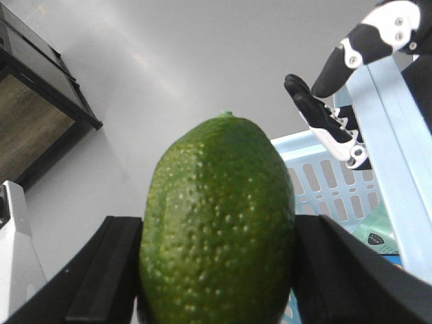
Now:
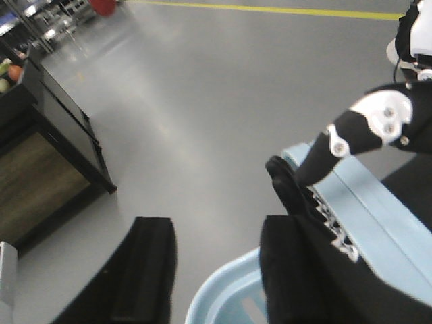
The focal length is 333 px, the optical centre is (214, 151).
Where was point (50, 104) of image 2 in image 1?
[17, 42]
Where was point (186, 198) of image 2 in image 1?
[174, 126]
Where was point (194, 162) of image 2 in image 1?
[177, 90]
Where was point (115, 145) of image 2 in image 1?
[93, 80]
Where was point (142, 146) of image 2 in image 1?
[121, 78]
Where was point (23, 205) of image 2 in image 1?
[11, 149]
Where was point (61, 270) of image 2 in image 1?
[63, 206]
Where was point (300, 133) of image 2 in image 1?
[283, 49]
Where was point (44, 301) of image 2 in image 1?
[51, 235]
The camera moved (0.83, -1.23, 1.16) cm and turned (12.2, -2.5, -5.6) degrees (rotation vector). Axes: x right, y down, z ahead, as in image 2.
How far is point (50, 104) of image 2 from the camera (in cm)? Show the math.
Same point in image 1: (17, 42)
Lens distortion: small
Without the rotation = (17, 42) rotated by (-12.2, 2.5, 5.6) degrees = (52, 102)
Parallax in x = 52 - 50 = 2 px, too small to triangulate
Depth: about 200.8 cm
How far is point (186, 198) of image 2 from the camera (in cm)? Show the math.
Same point in image 1: (174, 126)
Lens distortion: small
Without the rotation = (174, 126) rotated by (-12.2, 2.5, 5.6) degrees = (188, 194)
Parallax in y = 194 - 198 = -4 px, too small to triangulate
Depth: about 164.9 cm
